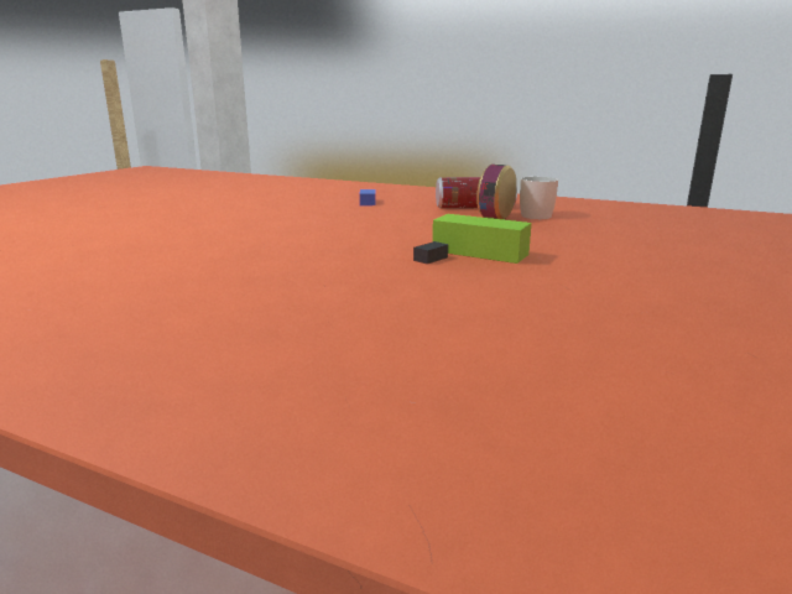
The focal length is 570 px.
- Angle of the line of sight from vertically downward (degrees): 70
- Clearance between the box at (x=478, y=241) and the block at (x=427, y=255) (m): 0.01
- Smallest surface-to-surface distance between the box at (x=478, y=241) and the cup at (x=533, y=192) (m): 0.21
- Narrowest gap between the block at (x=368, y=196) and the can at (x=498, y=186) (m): 0.21
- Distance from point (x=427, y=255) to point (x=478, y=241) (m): 0.07
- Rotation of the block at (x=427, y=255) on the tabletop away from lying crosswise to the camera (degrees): 47
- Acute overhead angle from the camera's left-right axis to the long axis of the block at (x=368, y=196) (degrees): 88
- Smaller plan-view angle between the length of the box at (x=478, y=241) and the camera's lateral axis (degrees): 29
